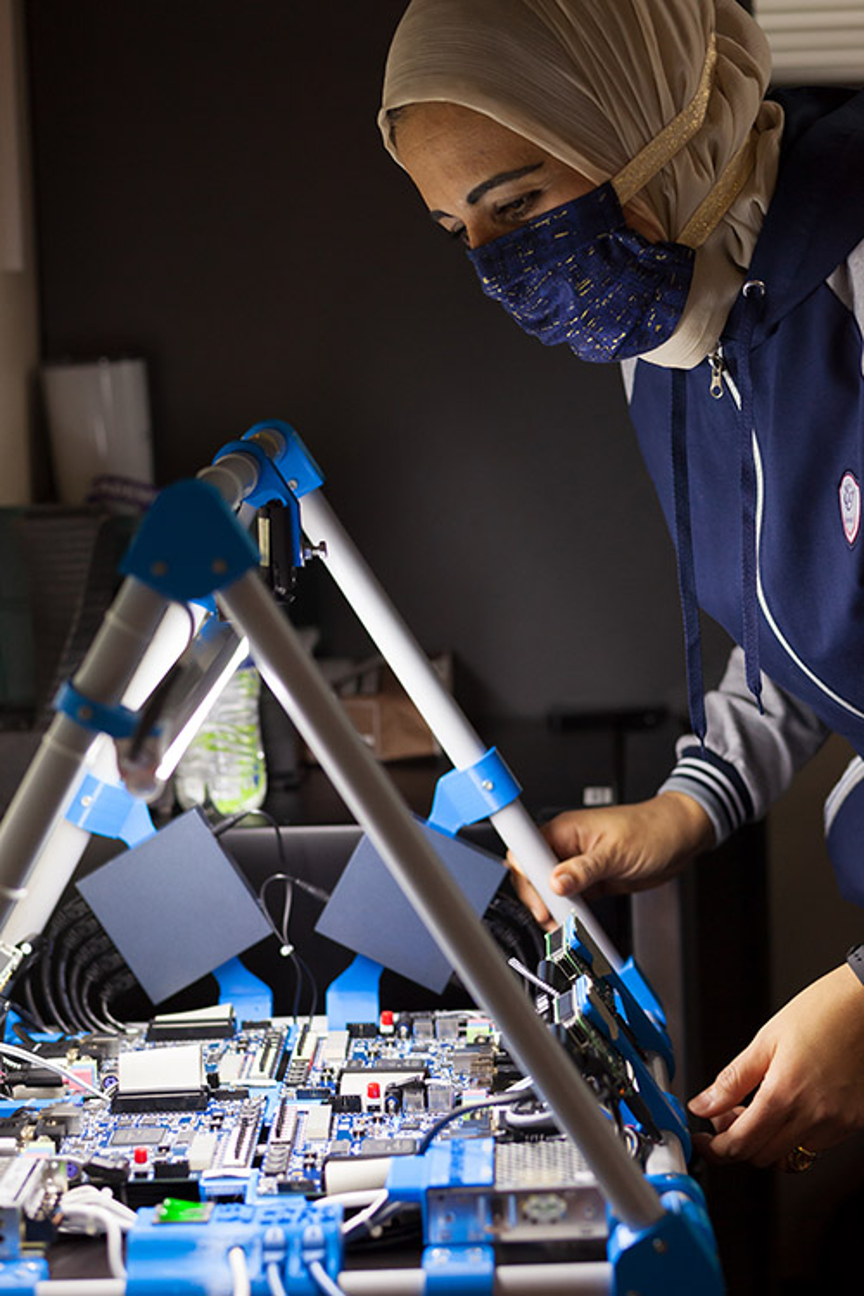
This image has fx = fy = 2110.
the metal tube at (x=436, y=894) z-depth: 108.3 cm
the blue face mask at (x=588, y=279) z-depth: 139.4 cm
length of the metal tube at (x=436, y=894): 39.1 cm
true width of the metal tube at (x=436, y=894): 2.5 cm
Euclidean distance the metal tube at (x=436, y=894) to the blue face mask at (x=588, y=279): 49.5 cm
